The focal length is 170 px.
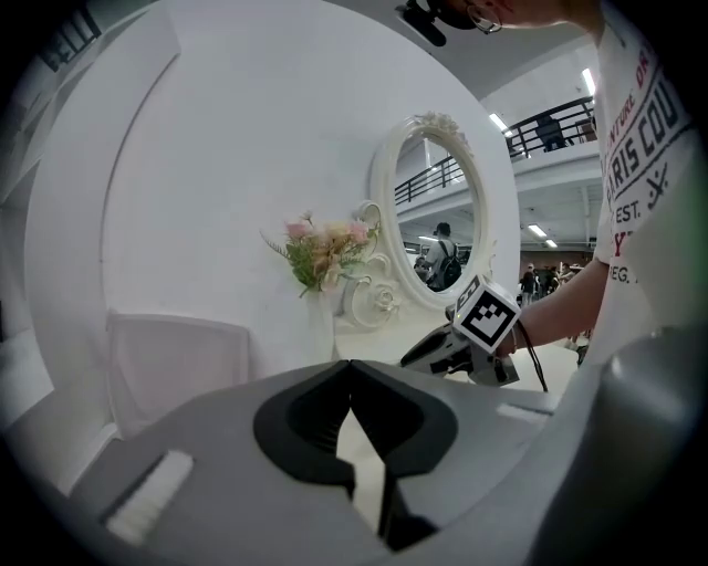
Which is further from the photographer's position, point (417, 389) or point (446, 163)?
point (446, 163)

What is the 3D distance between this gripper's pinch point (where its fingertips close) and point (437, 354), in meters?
0.169

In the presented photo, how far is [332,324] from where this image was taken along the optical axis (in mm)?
348

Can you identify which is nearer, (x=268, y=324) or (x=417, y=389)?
(x=417, y=389)

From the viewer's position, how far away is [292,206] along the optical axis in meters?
0.362

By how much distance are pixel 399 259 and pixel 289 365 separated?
15.48 inches

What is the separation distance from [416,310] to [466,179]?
59.7cm

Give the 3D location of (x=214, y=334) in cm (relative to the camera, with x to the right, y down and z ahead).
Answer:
(-31.1, 12.1, 30.6)

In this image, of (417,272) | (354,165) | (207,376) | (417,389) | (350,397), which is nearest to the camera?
(417,389)

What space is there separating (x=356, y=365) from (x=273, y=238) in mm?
351

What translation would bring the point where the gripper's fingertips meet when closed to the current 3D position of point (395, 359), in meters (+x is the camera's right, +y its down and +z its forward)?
(0.076, 0.098, 0.188)

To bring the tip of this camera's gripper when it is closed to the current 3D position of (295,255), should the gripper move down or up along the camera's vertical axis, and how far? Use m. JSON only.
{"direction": "up", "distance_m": 0.096}

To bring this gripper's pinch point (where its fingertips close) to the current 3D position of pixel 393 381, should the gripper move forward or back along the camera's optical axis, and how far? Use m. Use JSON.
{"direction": "back", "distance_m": 0.035}

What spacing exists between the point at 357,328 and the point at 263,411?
36.8 cm

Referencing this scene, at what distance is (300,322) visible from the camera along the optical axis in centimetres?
38.9

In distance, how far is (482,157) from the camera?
54.1 cm

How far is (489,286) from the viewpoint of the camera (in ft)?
0.557

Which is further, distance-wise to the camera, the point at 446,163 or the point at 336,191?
the point at 446,163

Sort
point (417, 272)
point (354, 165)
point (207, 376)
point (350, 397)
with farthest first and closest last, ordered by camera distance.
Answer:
point (417, 272), point (354, 165), point (207, 376), point (350, 397)

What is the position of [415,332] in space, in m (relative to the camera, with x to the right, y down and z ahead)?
(0.178, 0.142, 0.438)

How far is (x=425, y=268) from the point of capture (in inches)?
20.35

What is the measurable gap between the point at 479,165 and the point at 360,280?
731 millimetres

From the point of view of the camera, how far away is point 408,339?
1.269 feet

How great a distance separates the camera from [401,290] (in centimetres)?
44.0

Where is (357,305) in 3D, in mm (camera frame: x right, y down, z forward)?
(15, 59, 399)

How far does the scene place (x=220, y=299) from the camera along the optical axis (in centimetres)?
33.0

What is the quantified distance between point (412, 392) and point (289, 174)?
45.5 cm
